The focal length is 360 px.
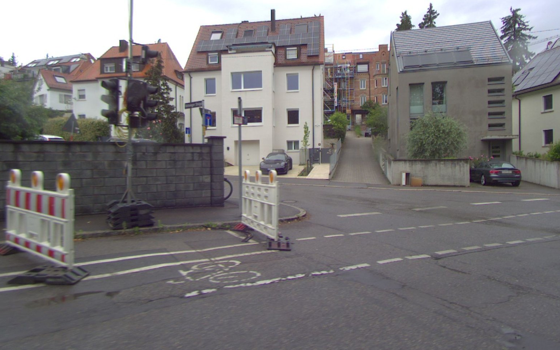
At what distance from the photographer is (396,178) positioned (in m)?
21.0

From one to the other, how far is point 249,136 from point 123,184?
2271 centimetres

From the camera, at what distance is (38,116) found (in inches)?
591

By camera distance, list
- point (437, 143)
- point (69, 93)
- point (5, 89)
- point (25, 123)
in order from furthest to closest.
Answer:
1. point (69, 93)
2. point (437, 143)
3. point (25, 123)
4. point (5, 89)

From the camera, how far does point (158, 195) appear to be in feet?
30.8

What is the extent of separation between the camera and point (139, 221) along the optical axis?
7.34 m

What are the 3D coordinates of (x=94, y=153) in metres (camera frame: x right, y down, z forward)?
(-4.52, -0.51, 8.54)

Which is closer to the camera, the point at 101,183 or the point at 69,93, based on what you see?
the point at 101,183

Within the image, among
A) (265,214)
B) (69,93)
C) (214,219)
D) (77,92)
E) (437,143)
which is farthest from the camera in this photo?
(69,93)

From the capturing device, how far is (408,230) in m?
7.78

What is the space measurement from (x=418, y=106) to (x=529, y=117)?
46.8ft

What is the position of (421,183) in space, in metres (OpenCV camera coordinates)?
(7.59, 0.45, 19.32)

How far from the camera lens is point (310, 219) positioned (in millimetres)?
8829

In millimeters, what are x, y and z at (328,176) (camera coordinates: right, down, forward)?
(2951, 72, 22059)

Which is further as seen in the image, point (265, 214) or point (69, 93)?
point (69, 93)

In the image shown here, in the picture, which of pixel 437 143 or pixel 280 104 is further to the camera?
pixel 280 104

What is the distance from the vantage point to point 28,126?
14497 millimetres

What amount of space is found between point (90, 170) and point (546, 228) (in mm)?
10754

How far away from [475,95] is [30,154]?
1116 inches

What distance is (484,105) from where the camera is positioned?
1054 inches

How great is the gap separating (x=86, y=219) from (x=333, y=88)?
59830mm

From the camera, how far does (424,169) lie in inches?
815

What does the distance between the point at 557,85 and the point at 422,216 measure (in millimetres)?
30757
